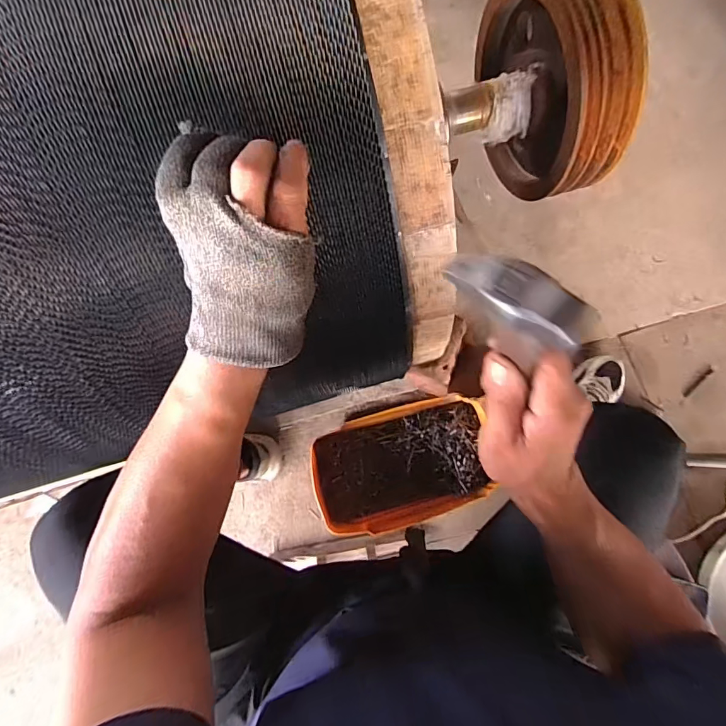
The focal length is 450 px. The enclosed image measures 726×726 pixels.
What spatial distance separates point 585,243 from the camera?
0.981 m

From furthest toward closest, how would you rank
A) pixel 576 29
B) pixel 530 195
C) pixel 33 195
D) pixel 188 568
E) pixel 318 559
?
pixel 318 559, pixel 530 195, pixel 576 29, pixel 188 568, pixel 33 195

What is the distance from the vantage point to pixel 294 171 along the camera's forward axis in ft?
0.848

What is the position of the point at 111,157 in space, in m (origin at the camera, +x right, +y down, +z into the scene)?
(-0.166, -0.136, 0.289)

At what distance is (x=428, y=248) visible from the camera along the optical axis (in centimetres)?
37.2

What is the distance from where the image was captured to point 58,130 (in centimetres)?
28.1

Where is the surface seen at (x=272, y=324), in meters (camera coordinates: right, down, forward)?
(-0.061, -0.026, 0.299)

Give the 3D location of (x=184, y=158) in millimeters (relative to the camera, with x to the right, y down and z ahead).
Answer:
(-101, -116, 247)

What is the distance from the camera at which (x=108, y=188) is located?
0.294m

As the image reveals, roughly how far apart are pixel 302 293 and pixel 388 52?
0.178 metres

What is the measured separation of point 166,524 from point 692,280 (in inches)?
46.65

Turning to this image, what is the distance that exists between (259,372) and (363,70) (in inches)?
8.85

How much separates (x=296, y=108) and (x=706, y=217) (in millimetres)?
1096

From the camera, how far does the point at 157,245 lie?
31.8 cm

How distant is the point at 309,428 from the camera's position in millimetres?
963

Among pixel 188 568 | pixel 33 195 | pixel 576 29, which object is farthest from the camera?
pixel 576 29

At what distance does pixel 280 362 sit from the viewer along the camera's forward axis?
32.5 cm

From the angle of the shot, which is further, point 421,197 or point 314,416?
point 314,416

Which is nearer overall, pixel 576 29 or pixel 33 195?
pixel 33 195

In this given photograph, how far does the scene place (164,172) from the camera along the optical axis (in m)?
0.249

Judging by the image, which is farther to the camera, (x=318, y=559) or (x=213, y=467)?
(x=318, y=559)

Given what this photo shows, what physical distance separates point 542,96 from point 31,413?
680 mm

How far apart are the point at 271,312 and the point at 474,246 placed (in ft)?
2.652
